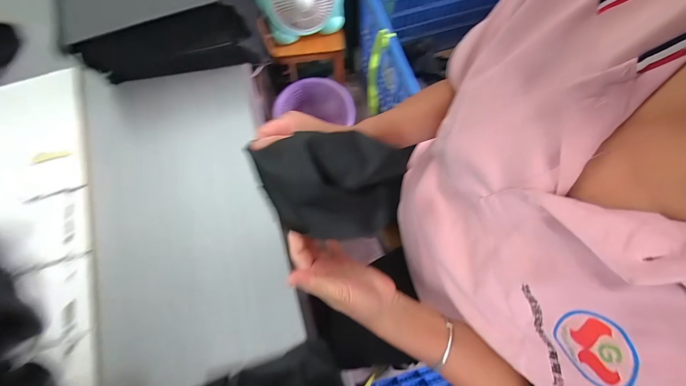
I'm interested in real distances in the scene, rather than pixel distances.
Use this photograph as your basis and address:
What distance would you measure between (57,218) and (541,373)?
2.132ft

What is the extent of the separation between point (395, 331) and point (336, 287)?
0.087 metres

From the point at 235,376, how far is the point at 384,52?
89.8cm

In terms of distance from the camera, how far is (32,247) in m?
0.444

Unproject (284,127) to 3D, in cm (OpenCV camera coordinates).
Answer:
(-7.1, -7.9, 35.3)

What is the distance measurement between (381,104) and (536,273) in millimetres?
1053

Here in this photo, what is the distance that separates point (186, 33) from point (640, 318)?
60.0 cm

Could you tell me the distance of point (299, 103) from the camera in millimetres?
1133

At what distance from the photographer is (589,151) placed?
176 millimetres

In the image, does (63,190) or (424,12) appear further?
(424,12)

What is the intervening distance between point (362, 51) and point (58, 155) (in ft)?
3.372

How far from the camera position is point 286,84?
104.9 cm

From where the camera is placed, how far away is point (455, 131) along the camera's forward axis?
0.993 feet

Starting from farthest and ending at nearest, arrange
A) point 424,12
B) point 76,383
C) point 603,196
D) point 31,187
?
point 424,12 → point 31,187 → point 76,383 → point 603,196

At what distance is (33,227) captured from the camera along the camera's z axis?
1.482ft

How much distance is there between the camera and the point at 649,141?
0.154 meters

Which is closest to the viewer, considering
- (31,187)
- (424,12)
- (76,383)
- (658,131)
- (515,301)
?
(658,131)

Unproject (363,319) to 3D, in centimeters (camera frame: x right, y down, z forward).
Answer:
(2.2, 13.7, 31.5)

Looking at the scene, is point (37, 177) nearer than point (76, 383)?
No

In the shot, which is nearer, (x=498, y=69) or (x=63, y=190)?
(x=498, y=69)

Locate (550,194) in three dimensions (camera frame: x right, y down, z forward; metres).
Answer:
(0.139, 0.001, 0.196)

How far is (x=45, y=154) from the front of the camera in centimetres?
48.1

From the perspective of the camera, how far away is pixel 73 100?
0.491 metres
